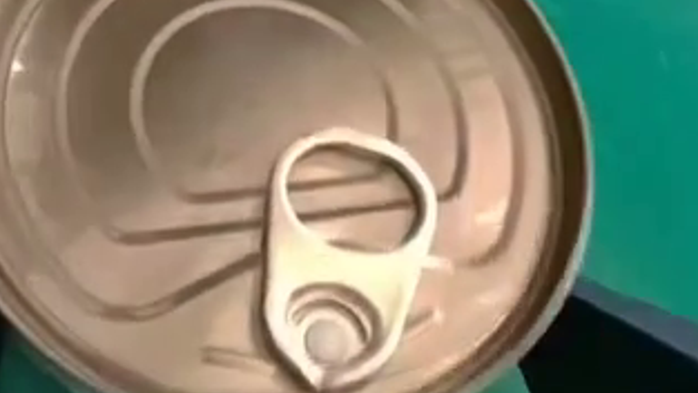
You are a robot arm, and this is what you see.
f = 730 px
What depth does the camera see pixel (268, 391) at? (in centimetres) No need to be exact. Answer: about 8 cm
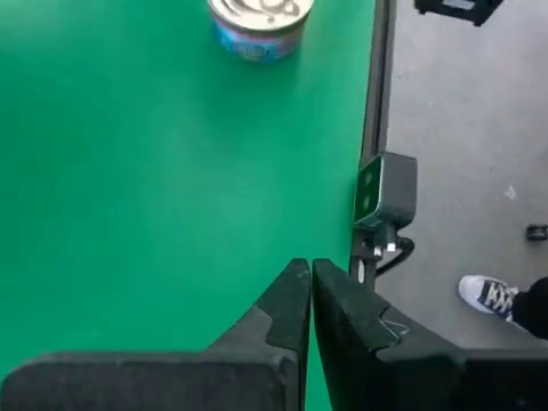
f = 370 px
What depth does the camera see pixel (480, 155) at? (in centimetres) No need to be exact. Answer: about 125 cm
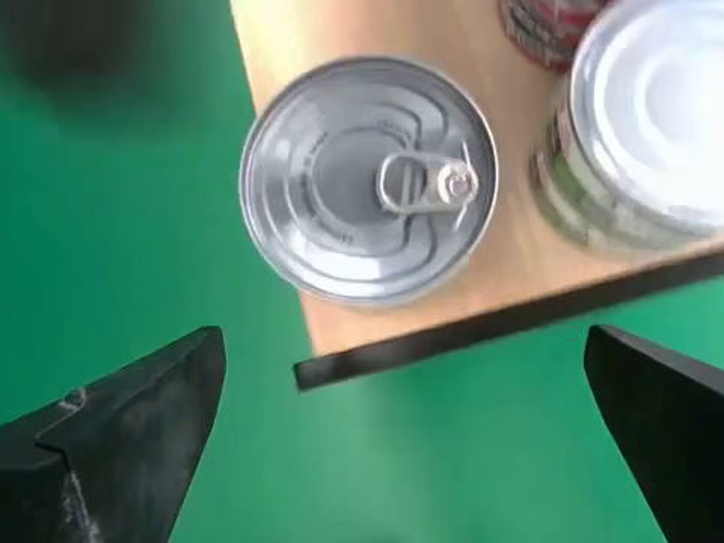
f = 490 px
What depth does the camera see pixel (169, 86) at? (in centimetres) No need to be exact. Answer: about 41 cm
